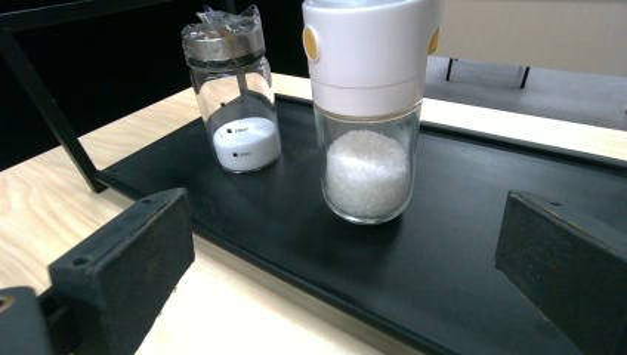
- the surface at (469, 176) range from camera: 24.1cm.
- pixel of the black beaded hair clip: Not in this picture.
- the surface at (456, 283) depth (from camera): 17.2cm.
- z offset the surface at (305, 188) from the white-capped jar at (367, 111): 9.2cm.
